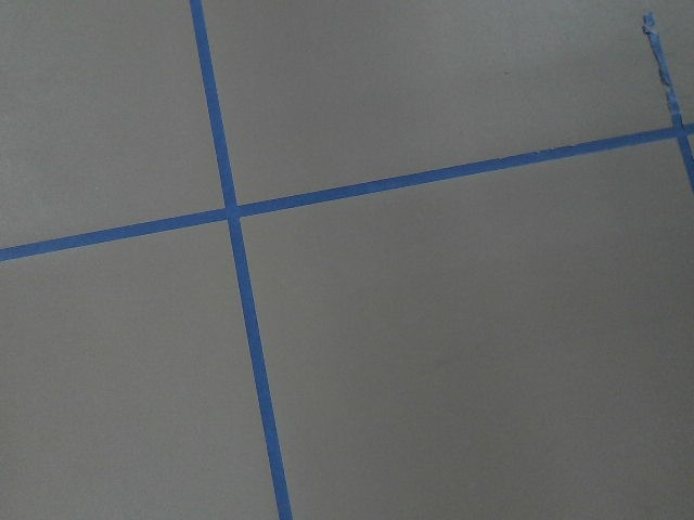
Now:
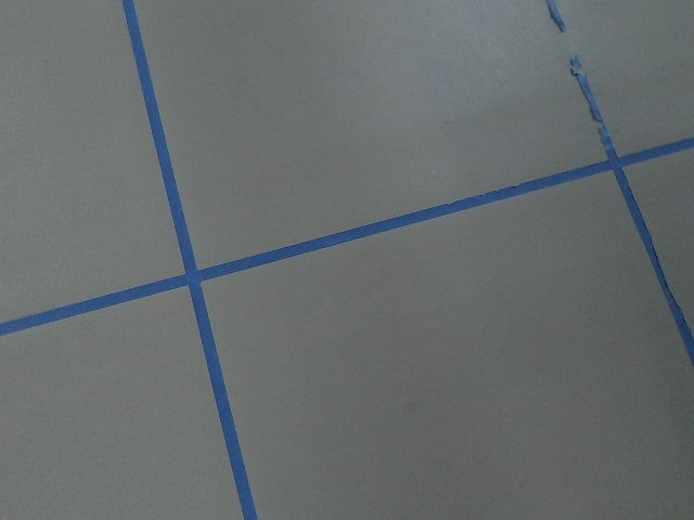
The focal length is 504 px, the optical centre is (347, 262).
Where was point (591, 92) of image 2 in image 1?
[662, 53]
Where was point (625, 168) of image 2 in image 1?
[689, 137]
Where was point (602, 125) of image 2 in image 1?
[670, 89]
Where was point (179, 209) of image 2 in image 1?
[222, 142]
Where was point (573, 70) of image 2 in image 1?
[645, 28]
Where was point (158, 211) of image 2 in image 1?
[201, 142]
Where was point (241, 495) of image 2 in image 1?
[266, 432]
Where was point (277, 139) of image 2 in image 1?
[327, 77]
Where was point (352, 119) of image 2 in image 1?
[407, 62]
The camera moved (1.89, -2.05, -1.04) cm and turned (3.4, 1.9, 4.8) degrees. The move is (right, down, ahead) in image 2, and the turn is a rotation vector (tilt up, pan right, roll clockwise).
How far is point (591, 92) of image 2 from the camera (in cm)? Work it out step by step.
In image 1: (662, 53)
Lens distortion: small
With the camera's turn undone = (662, 53) rotated by (-3.4, -1.9, -4.8) degrees = (616, 67)
Shift in x = 616 - 591 = 25 px
Pixels from centre = 616 - 347 = 269 px
Depth = (focal length * move right - pixels from centre * move ahead) / shift = (504 * 1.89 - 269 * (-1.04)) / 25 = (952.56 - (-279.76)) / 25 = 1232.32 / 25 = 49.3 cm
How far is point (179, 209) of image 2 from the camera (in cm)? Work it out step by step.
In image 1: (222, 142)
Lens distortion: small
With the camera's turn undone = (222, 142) rotated by (-3.4, -1.9, -4.8) degrees = (197, 184)
Shift in y = 184 - 209 = -25 px
Pixels from centre = 184 - 262 = -78 px
Depth = (focal length * move down - pixels from centre * move ahead) / shift = (504 * (-2.05) - (-78) * (-1.04)) / (-25) = (-1033.2 - 81.12) / (-25) = -1114.32 / (-25) = 44.6 cm
